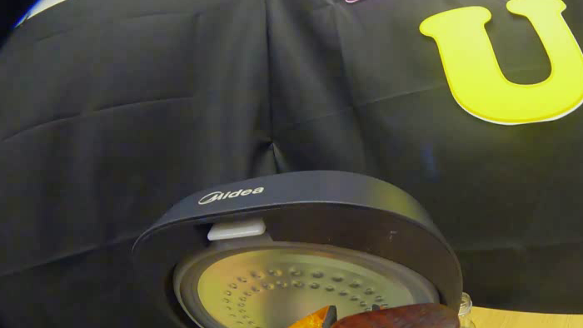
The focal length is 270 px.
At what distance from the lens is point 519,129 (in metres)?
0.340

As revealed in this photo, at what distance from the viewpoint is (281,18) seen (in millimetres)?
804

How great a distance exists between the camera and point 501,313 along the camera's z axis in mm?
345

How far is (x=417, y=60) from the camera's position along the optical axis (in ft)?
1.589

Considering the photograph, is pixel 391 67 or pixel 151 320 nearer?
pixel 391 67

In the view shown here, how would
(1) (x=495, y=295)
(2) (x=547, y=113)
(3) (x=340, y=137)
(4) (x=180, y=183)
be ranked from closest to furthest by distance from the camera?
1. (2) (x=547, y=113)
2. (1) (x=495, y=295)
3. (3) (x=340, y=137)
4. (4) (x=180, y=183)

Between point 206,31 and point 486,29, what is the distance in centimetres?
86.0

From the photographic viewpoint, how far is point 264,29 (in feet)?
2.897

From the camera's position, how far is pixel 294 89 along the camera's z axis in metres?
0.757

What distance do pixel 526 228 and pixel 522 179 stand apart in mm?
111

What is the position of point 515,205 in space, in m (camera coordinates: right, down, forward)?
(0.406, 0.075, 0.357)

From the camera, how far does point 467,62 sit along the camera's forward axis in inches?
15.64

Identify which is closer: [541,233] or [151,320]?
[541,233]

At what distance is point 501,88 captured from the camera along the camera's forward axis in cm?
35.2

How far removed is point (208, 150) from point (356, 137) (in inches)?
18.06

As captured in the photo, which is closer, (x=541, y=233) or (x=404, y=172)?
(x=541, y=233)

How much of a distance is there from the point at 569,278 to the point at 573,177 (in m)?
0.238

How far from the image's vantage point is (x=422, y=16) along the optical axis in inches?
17.99

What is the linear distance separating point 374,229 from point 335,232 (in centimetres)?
1.6

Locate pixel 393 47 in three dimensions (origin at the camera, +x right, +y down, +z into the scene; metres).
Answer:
(0.211, -0.312, 0.524)

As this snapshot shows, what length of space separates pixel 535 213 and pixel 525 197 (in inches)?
1.68

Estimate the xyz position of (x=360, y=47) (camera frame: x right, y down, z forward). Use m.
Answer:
(0.151, -0.335, 0.596)

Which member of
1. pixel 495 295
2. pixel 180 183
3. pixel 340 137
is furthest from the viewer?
pixel 180 183
